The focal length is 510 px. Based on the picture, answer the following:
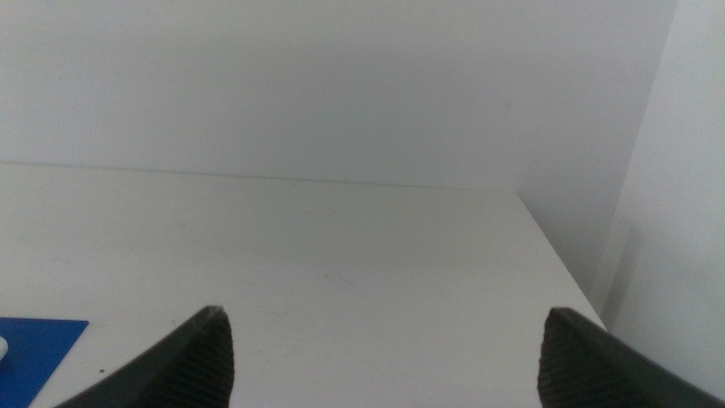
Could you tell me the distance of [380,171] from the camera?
2.229 ft

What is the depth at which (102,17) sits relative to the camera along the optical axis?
597mm

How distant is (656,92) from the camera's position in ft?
2.051

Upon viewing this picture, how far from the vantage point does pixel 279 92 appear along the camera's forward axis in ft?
2.082

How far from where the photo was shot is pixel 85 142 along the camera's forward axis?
2.174 ft

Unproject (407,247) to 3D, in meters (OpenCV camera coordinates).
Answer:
(0.046, 0.046, 0.532)

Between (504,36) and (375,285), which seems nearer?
(375,285)

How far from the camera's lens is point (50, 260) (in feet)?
1.548

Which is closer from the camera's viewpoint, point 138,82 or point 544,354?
point 544,354

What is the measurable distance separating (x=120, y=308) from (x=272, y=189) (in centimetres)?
26.8

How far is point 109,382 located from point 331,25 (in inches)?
22.48

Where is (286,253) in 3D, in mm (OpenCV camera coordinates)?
(-76, 50, 506)

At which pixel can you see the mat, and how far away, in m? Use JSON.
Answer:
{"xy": [40, 346], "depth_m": 0.368}

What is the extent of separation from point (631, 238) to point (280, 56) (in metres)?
0.494

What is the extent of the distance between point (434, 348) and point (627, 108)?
0.443 m

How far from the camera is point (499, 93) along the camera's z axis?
2.093 feet

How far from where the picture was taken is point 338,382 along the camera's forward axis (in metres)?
0.352

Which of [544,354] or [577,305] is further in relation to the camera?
[577,305]
